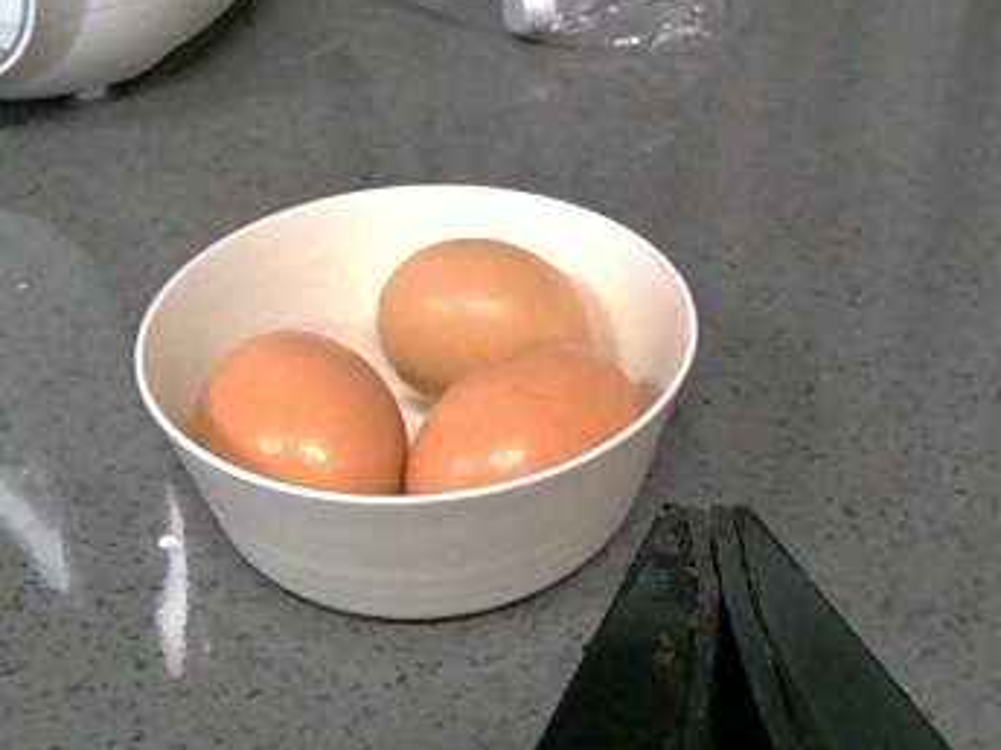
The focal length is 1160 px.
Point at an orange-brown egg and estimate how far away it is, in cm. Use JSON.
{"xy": [295, 408], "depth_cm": 23.0}
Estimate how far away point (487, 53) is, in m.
0.52
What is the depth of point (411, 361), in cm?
27.0
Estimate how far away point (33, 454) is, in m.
0.28
